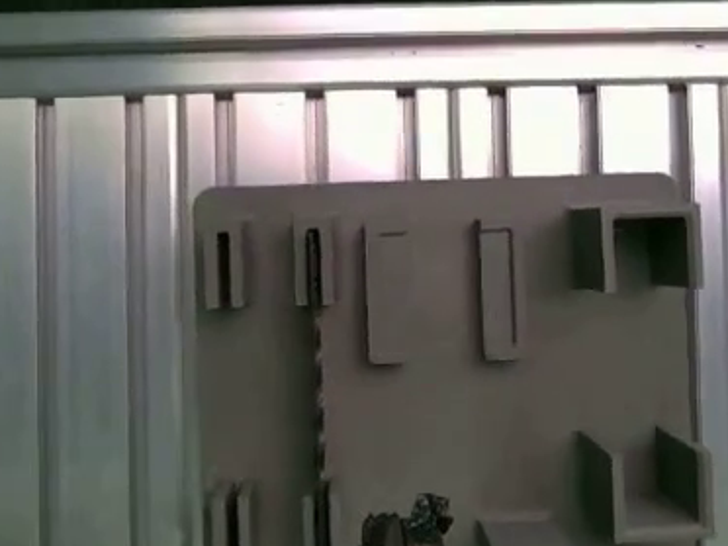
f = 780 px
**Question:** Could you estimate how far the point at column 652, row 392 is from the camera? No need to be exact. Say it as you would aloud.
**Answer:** Thirteen inches.

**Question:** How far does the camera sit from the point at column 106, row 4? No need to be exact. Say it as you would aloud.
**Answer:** Forty-three inches.

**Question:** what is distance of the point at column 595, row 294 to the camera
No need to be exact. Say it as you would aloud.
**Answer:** Thirteen inches.

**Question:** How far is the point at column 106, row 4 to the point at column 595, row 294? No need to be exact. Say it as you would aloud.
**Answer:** Thirty-eight inches.

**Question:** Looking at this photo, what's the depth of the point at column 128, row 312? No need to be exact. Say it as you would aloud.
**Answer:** Thirteen inches.

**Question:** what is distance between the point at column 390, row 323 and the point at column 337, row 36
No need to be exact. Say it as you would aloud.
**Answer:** Five inches.

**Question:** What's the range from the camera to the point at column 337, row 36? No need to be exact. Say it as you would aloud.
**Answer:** Thirteen inches.

